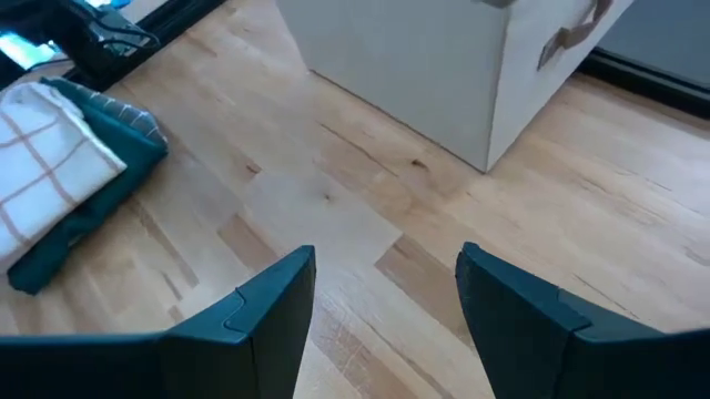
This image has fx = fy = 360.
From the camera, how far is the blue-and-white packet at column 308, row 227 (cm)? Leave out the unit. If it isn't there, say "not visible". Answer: not visible
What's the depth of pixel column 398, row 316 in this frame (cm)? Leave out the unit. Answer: 31.7
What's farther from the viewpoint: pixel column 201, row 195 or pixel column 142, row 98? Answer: pixel column 142, row 98
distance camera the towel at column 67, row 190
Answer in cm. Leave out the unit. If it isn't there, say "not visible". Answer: 39.2
